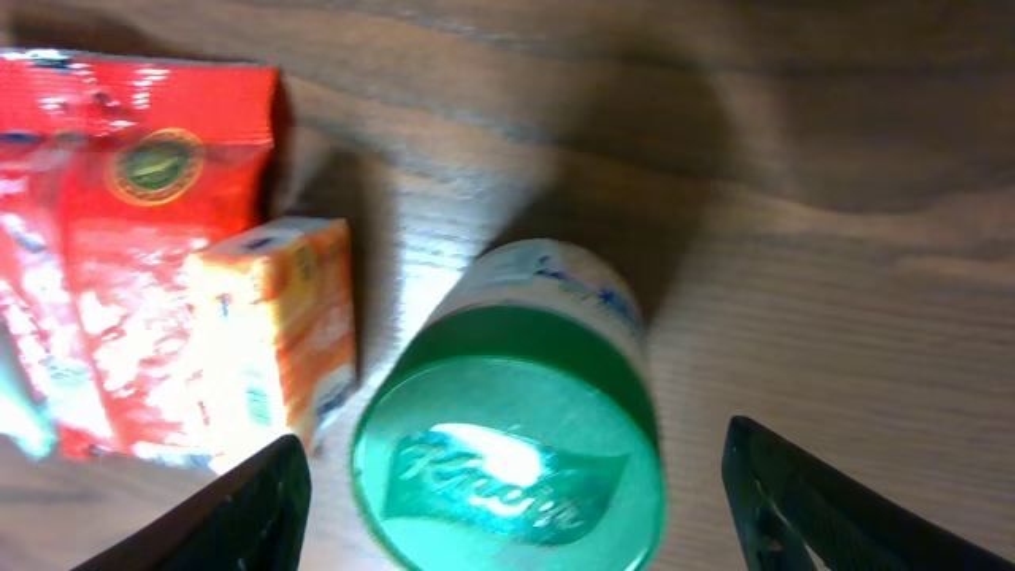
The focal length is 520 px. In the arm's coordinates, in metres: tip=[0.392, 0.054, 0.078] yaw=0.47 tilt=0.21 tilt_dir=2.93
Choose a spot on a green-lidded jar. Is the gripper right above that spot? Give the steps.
Green-lidded jar: at (509, 481)
Where the gripper would land: (509, 444)
Error right in the image ~ 0.000 m
Error up in the image ~ -0.009 m
Image right, in the arm's axes = (cos(yaw), sin(yaw)) = (cos(0.47), sin(0.47)) = (0.892, 0.453)
Image up, in the arm's axes = (-sin(yaw), cos(yaw)) = (-0.453, 0.892)
Move = error right * image right + error up * image up = 0.000 * (0.892, 0.453) + (-0.009) * (-0.453, 0.892) = (0.004, -0.008) m
Target = tip + move = (0.392, 0.054) + (0.004, -0.008) = (0.396, 0.046) m
Distance to move = sqrt(0.004**2 + (-0.008)**2) = 0.009 m
Lined up (within 0.02 m)? 0.009 < 0.02, so yes
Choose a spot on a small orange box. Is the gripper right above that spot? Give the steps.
Small orange box: at (270, 278)
Where the gripper would land: (509, 444)
Error right in the image ~ -0.071 m
Error up in the image ~ 0.021 m
Image right, in the arm's axes = (cos(yaw), sin(yaw)) = (cos(0.47), sin(0.47)) = (0.892, 0.453)
Image up, in the arm's axes = (-sin(yaw), cos(yaw)) = (-0.453, 0.892)
Move = error right * image right + error up * image up = -0.071 * (0.892, 0.453) + 0.021 * (-0.453, 0.892) = (-0.073, -0.013) m
Target = tip + move = (0.392, 0.054) + (-0.073, -0.013) = (0.319, 0.041) m
Distance to move = sqrt((-0.073)**2 + (-0.013)**2) = 0.074 m
Lined up (within 0.02 m)? 0.074 >= 0.02, so no
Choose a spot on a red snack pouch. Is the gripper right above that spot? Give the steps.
Red snack pouch: at (153, 126)
Where the gripper would land: (509, 444)
Error right in the image ~ -0.131 m
Error up in the image ~ 0.061 m
Image right, in the arm's axes = (cos(yaw), sin(yaw)) = (cos(0.47), sin(0.47)) = (0.892, 0.453)
Image up, in the arm's axes = (-sin(yaw), cos(yaw)) = (-0.453, 0.892)
Move = error right * image right + error up * image up = -0.131 * (0.892, 0.453) + 0.061 * (-0.453, 0.892) = (-0.144, -0.005) m
Target = tip + move = (0.392, 0.054) + (-0.144, -0.005) = (0.248, 0.049) m
Distance to move = sqrt((-0.144)**2 + (-0.005)**2) = 0.144 m
Lined up (within 0.02 m)? 0.144 >= 0.02, so no
